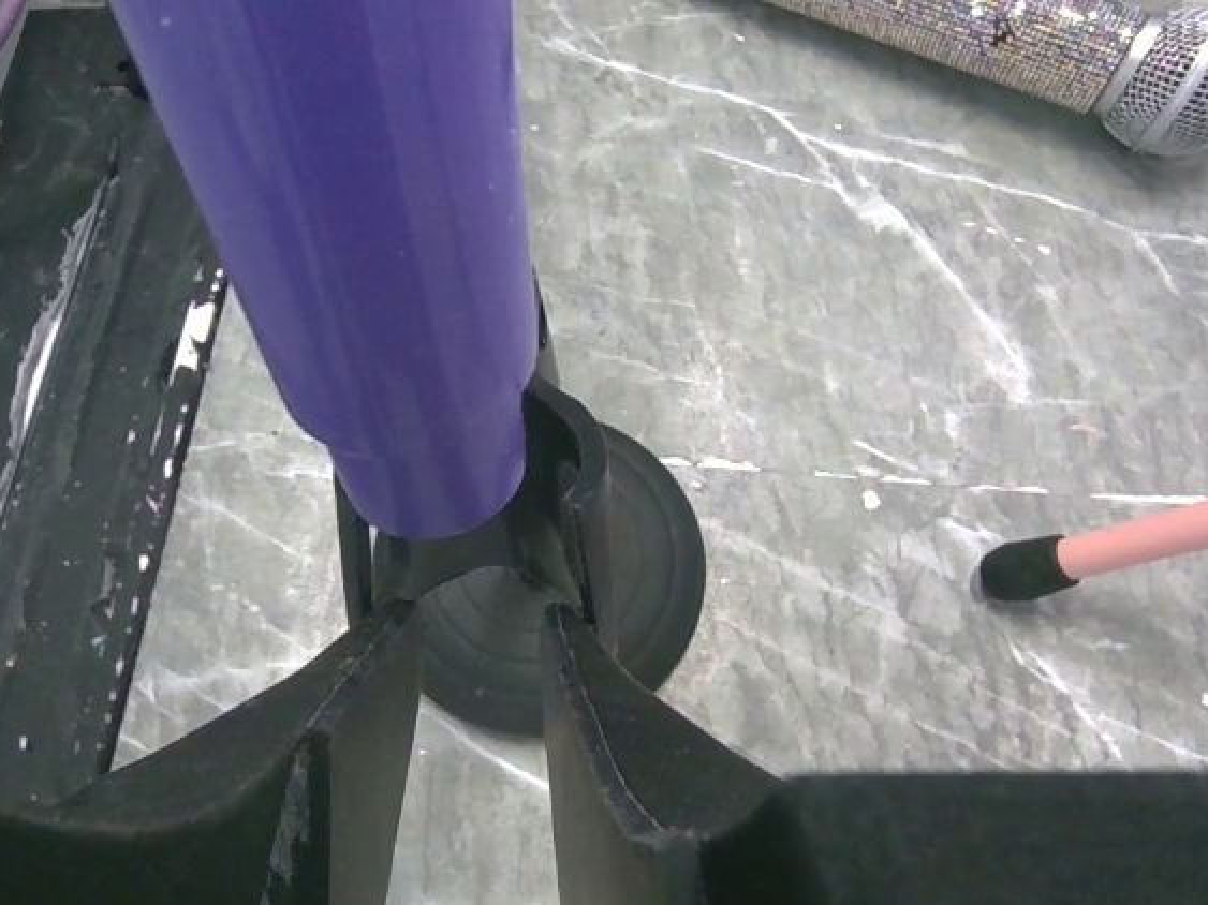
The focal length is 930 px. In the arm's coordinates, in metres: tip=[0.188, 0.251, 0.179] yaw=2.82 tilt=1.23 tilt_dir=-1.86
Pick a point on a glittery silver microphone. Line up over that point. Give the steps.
Glittery silver microphone: pixel (1161, 73)
Spot straight below the gripper: (470, 627)
Offset right in the image ≈ 0.230 m
Offset up in the image ≈ 0.230 m
Image right, in the arm's axes = (cos(yaw), sin(yaw)) = (cos(2.82), sin(2.82)) = (-0.949, 0.316)
Image up, in the arm's axes = (-sin(yaw), cos(yaw)) = (-0.316, -0.949)
Move = offset right × image right + offset up × image up = 0.230 × (-0.949, 0.316) + 0.230 × (-0.316, -0.949) = (-0.291, -0.146) m
New position = tip + move = (0.188, 0.251) + (-0.291, -0.146) = (-0.103, 0.105) m
Length of the move = √((-0.291)² + (-0.146)²) = 0.326 m
Lined up before moving (within 0.02 m)? 0.326 ≥ 0.02, so no
